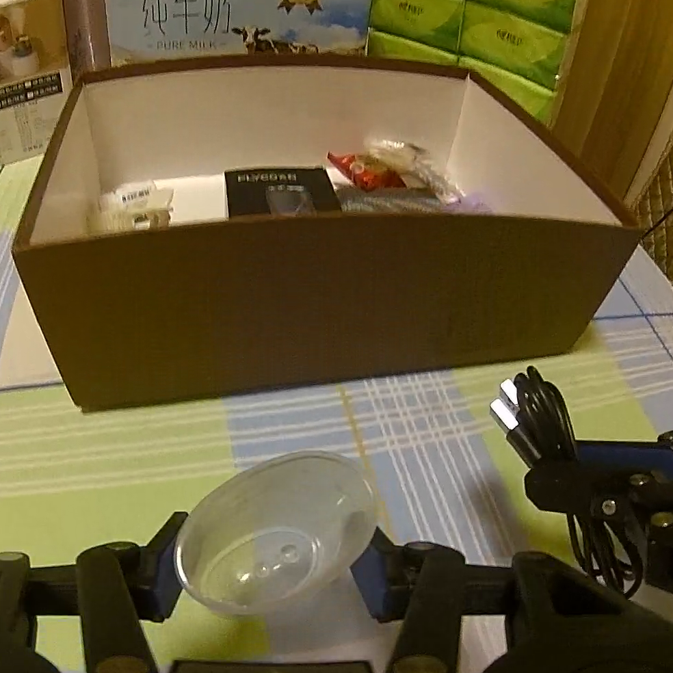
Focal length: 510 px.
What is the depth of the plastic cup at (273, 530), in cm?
13.1
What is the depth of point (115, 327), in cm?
23.3
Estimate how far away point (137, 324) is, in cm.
23.5
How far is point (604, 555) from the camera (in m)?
0.145
